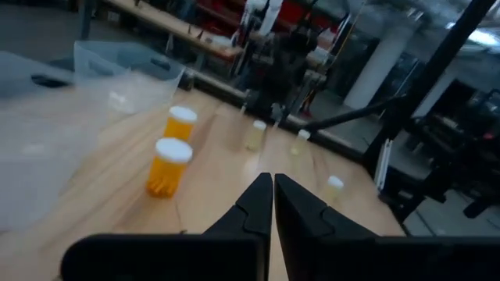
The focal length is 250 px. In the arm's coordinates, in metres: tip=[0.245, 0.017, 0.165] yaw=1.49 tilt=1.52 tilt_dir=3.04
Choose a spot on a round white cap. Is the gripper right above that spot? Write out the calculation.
Round white cap: pixel (259, 124)
Going straight down, the gripper lands: below the picture
Gap right in the picture ≈ 0.048 m
Gap up in the picture ≈ 0.408 m
Picture right, in the arm's axes = (cos(yaw), sin(yaw)) = (cos(1.49), sin(1.49)) = (0.081, 0.997)
Picture up, in the arm's axes = (-sin(yaw), cos(yaw)) = (-0.997, 0.081)
Move = gap right × picture right + gap up × picture up = 0.048 × (0.081, 0.997) + 0.408 × (-0.997, 0.081) = (-0.403, 0.081) m
Goal = tip + move = (0.245, 0.017) + (-0.403, 0.081) = (-0.158, 0.098) m
Distance to move = √((-0.403)² + 0.081²) = 0.411 m
Lined up (within 0.02 m)? 0.411 ≥ 0.02, so no
